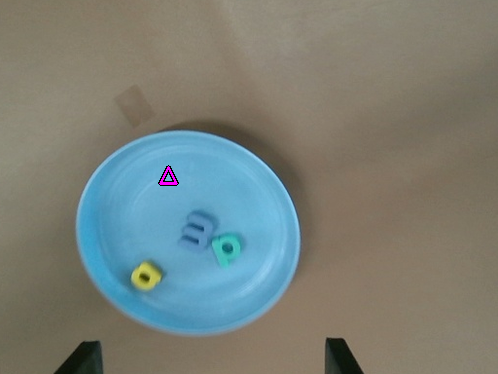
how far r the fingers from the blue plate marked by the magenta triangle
196 mm
